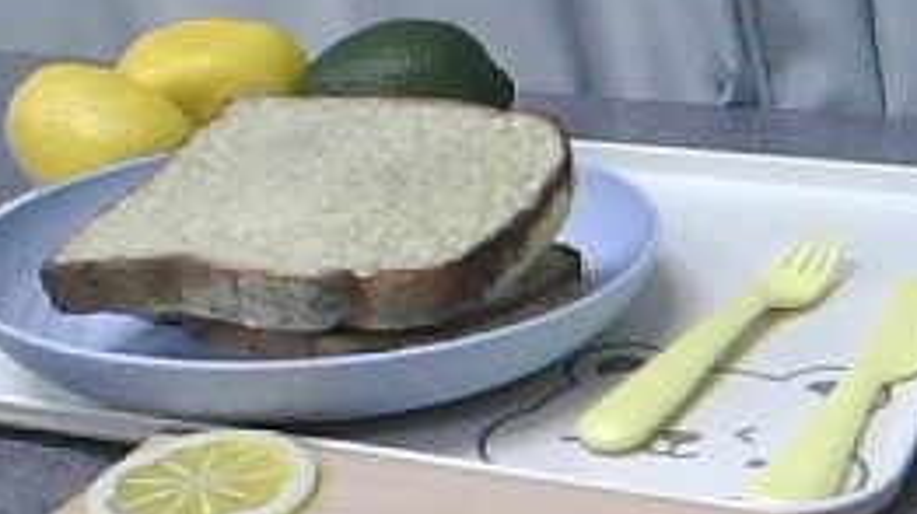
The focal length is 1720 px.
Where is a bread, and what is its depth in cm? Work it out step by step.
Pixel: (313, 215)
Opposite edges: (99, 216), (565, 216)
Apparent size = 565 - 99 = 466 px
True size ≈ 14.3 cm
Depth = focal length · true size / apparent size = 1720 · 14.3 / 466 = 52.8 cm
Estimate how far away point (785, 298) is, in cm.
56.4
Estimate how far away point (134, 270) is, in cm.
50.0
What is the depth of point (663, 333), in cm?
55.7
